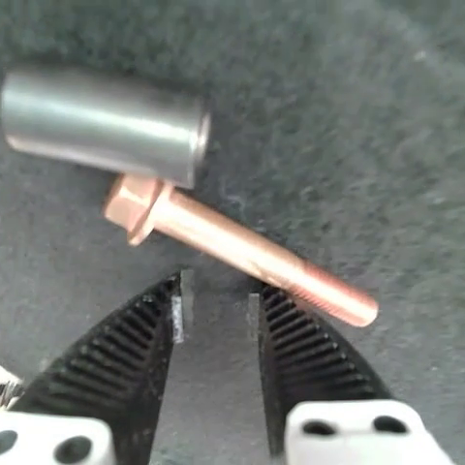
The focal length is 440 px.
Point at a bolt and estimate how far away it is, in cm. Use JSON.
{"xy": [235, 252], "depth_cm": 12.0}
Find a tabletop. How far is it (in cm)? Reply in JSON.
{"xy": [429, 145], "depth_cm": 9.6}
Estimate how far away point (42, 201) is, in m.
0.137
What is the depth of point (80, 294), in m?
0.165
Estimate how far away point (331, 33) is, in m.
0.086
